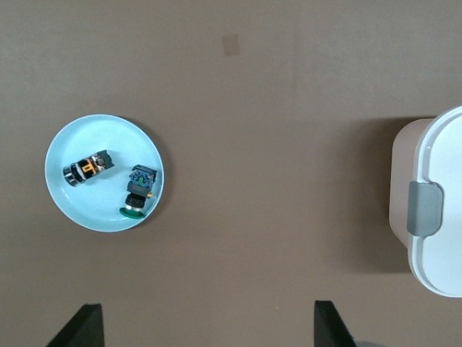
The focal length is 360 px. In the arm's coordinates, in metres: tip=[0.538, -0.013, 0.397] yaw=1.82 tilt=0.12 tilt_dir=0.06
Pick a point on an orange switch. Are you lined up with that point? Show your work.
Orange switch: at (88, 167)
Going straight down, the gripper lands at: (232, 161)
Gap right in the picture ≈ -0.213 m
Gap up in the picture ≈ 0.002 m
Picture right, in the arm's axes = (cos(yaw), sin(yaw)) = (cos(1.82), sin(1.82)) = (-0.247, 0.969)
Picture up, in the arm's axes = (-sin(yaw), cos(yaw)) = (-0.969, -0.247)
Move = gap right * picture right + gap up * picture up = -0.213 * (-0.247, 0.969) + 0.002 * (-0.969, -0.247) = (0.051, -0.207) m
Target = tip + move = (0.538, -0.013) + (0.051, -0.207) = (0.589, -0.220) m
Length of the move = sqrt(0.051^2 + (-0.207)^2) = 0.213 m
Lined up (within 0.02 m)? 0.213 >= 0.02, so no
